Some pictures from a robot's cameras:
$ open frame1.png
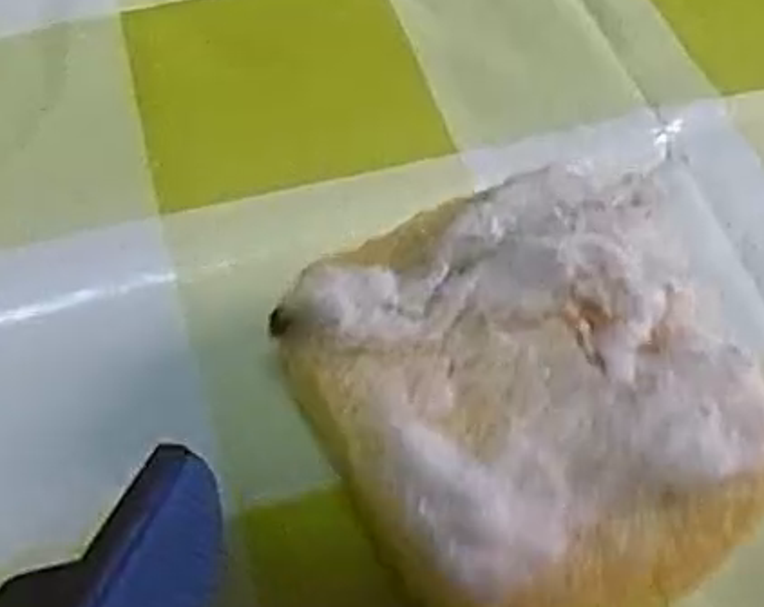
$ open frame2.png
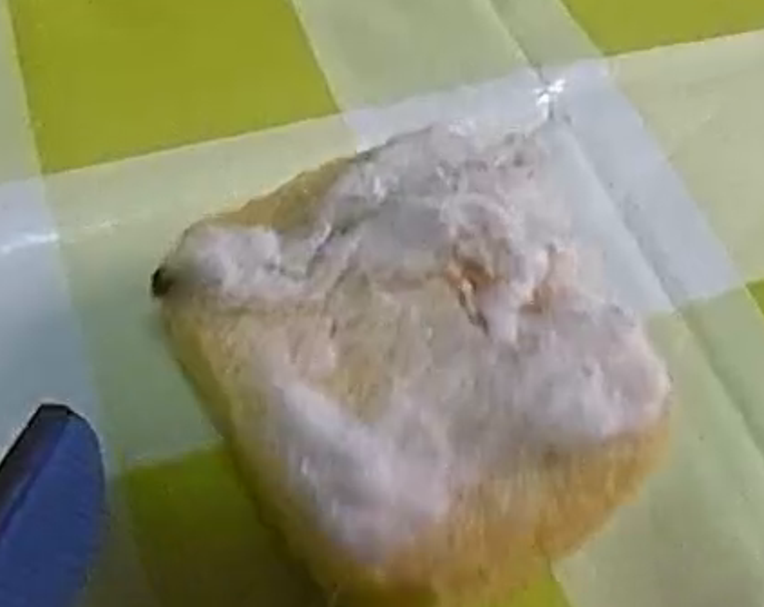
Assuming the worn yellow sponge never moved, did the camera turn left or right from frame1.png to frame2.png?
Right

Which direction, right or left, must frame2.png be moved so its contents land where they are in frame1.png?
Right

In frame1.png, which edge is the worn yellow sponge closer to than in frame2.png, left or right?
Right

